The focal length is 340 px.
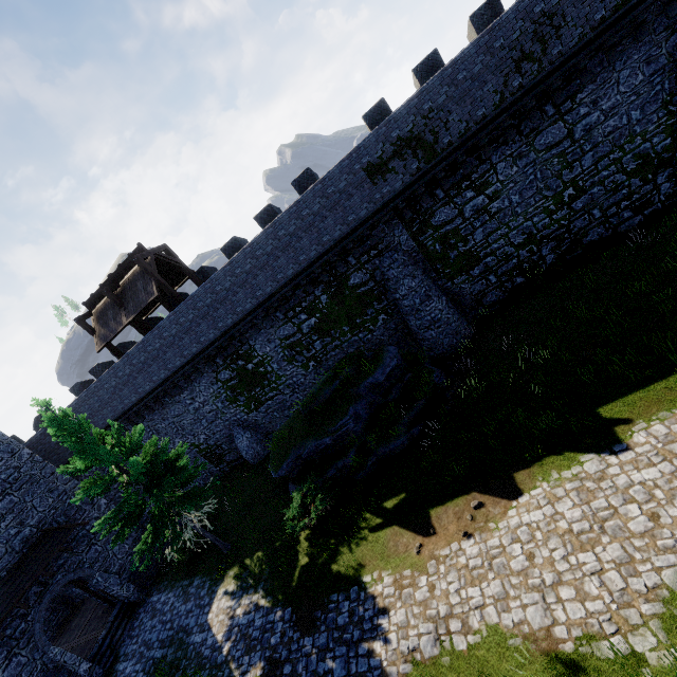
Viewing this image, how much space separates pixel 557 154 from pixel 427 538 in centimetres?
1586

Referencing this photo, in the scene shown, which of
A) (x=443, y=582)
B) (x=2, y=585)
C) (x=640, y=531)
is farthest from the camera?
(x=2, y=585)

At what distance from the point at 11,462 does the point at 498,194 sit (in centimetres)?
2769

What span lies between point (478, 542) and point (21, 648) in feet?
65.7

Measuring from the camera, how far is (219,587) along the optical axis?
15.1 m

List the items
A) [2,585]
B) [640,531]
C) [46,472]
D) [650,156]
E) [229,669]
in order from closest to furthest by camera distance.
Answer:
[640,531] < [229,669] < [650,156] < [2,585] < [46,472]

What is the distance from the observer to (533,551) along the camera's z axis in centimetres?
835

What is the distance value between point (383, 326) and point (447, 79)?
10907 millimetres

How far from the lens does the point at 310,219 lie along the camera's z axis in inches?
617

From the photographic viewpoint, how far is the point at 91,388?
2130cm

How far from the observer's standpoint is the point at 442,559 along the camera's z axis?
31.9 ft

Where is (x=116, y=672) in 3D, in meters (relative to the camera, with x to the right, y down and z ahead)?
(-10.12, 15.24, 15.46)

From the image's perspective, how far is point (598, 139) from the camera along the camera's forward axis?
13914 mm

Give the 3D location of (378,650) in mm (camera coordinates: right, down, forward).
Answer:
(1052, 8261, 8977)

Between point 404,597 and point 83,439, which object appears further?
point 83,439

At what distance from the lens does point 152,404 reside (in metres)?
22.2

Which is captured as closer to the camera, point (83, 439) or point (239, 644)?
point (239, 644)

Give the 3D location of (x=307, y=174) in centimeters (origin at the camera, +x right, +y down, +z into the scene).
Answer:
(-172, -907, 1866)

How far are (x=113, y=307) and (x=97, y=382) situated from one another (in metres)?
4.98

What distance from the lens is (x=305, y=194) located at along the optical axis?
49.8 ft

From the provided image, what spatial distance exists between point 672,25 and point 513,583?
1929 cm

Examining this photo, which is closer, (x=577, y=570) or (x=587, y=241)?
(x=577, y=570)

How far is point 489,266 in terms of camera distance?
16609mm
